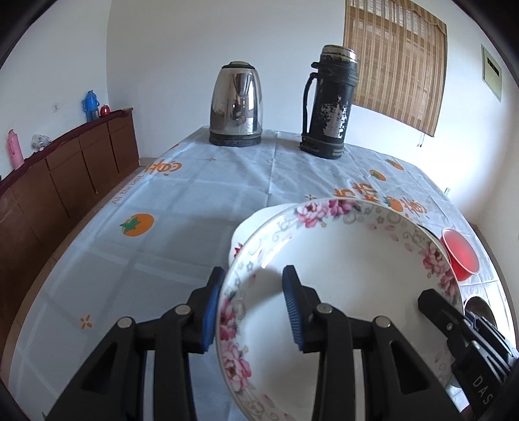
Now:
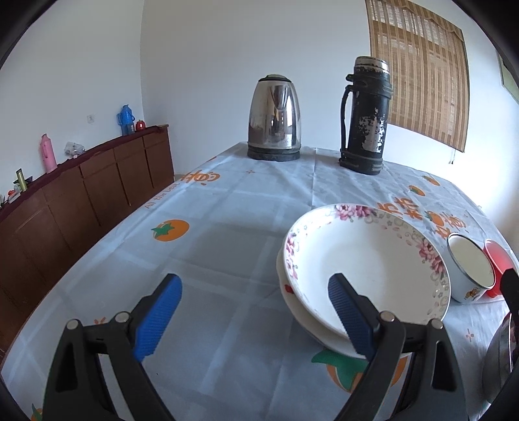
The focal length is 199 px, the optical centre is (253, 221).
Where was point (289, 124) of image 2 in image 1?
[250, 108]
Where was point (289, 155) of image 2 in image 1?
[249, 140]
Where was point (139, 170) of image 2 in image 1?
[104, 156]
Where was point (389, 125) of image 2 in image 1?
[355, 109]
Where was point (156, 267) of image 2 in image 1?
[127, 262]
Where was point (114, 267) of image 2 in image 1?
[91, 266]
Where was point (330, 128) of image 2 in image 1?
[295, 108]
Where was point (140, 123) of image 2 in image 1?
[105, 108]
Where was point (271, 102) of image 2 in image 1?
[232, 88]
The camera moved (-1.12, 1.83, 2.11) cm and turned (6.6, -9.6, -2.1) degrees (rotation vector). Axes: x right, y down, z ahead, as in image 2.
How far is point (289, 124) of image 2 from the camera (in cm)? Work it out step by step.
In image 1: (250, 108)
Lens distortion: too large to triangulate
Estimated depth ≈ 49.5 cm
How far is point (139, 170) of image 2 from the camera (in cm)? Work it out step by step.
In image 1: (104, 156)
Lens distortion: too large to triangulate
Estimated depth ≈ 182.4 cm
